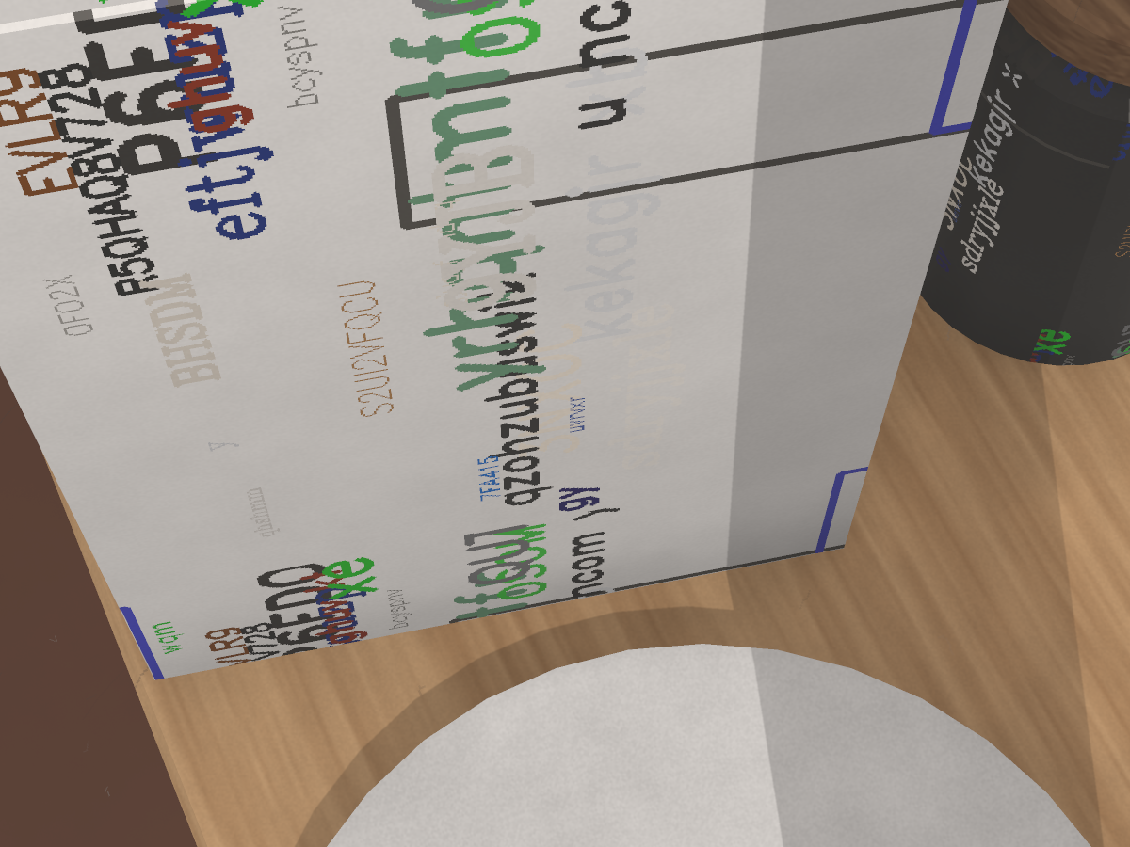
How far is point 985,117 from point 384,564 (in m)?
0.15

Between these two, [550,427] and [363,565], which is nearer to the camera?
[550,427]

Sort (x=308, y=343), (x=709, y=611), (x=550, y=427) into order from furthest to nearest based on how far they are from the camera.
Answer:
1. (x=709, y=611)
2. (x=550, y=427)
3. (x=308, y=343)

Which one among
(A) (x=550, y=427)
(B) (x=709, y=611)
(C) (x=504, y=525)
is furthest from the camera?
(B) (x=709, y=611)

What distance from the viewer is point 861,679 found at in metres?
0.45

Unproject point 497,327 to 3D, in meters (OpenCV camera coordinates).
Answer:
(-0.011, -0.016, 0.358)

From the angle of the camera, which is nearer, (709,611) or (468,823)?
(468,823)

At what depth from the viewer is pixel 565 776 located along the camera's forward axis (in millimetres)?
445

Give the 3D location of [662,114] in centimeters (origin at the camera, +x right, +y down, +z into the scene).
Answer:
(1.4, -4.4, 31.2)

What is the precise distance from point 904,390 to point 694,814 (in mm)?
113

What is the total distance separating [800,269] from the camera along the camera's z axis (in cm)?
36.2

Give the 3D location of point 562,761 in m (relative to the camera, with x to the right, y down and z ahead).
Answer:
(0.000, 0.068, 0.445)

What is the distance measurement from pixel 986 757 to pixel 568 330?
5.47 inches

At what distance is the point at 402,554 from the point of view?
17.07 inches

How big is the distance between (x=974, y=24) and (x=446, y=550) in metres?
0.17

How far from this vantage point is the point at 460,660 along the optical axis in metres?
0.47

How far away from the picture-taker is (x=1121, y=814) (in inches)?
17.91

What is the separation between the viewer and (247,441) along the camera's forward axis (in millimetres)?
377

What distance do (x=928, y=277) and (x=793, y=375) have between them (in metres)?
0.11

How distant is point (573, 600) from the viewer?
47.5cm

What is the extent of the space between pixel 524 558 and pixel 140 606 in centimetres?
7.7

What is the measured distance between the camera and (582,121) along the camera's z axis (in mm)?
310

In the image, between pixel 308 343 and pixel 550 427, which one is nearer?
pixel 308 343
